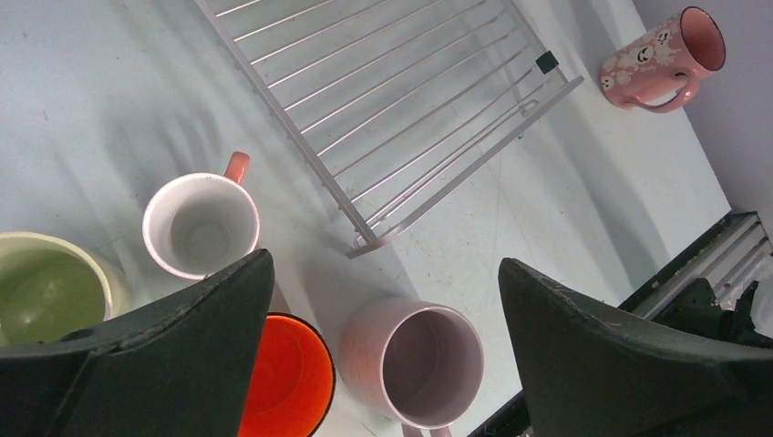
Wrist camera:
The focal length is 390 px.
the handle at (240, 158) L/R of the gripper = left
the rack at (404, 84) offset from the fingertips along pointing direction = 31.2 cm
the pale green cup at (63, 287) horizontal side vs hand = left
the handle at (240, 158) depth estimate = 28.5 cm
the rack left-right relation to gripper = right
the mauve cup at (411, 350) lateral displacement from the jaws = right by 2.4 cm
